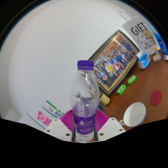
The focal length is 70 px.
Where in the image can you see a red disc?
[156,97]

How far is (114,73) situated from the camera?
0.503 metres

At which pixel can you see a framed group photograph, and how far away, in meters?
(114, 60), 0.486 meters

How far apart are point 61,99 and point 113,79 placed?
0.547 meters

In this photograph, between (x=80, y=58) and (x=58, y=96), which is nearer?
(x=80, y=58)

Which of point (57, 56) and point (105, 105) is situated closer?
point (105, 105)

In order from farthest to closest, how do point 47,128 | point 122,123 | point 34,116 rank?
1. point 34,116
2. point 122,123
3. point 47,128

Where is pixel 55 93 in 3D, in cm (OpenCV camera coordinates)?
(-31.3, 10.4, 64.6)

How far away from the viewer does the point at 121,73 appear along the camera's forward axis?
0.493m

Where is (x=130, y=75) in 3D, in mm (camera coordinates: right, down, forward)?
(394, -70, 449)

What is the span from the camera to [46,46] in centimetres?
52.0

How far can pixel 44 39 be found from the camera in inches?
19.37

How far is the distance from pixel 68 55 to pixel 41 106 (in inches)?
28.53

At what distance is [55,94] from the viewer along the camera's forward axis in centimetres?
64.9

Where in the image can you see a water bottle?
(84,97)

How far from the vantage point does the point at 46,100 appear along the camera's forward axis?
2.214 ft

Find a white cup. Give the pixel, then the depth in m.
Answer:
[134,114], 0.187 m

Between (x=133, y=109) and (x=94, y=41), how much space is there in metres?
0.590

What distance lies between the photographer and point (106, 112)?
43.0cm

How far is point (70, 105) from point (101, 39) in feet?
2.456

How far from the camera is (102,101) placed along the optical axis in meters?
0.473
